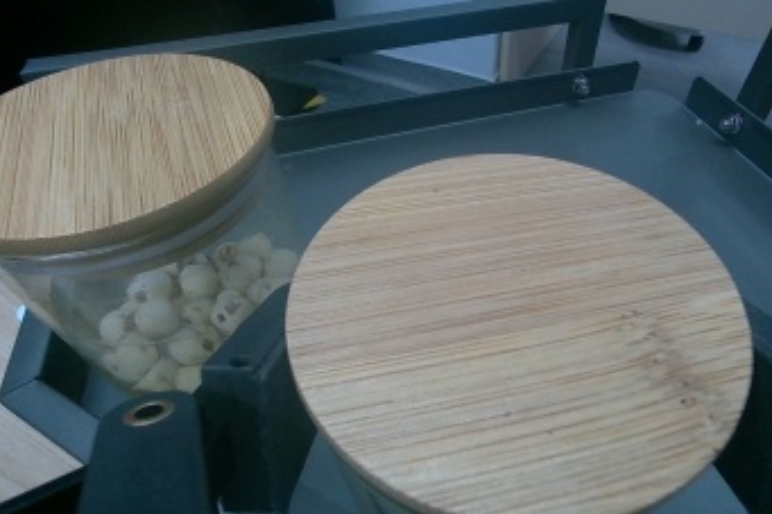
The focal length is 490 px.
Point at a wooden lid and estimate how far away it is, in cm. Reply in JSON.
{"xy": [521, 349], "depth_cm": 5.4}
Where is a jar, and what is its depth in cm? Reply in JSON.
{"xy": [134, 223], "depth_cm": 7.7}
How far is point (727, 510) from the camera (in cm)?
11.4
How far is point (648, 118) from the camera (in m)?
0.237
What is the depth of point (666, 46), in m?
1.750
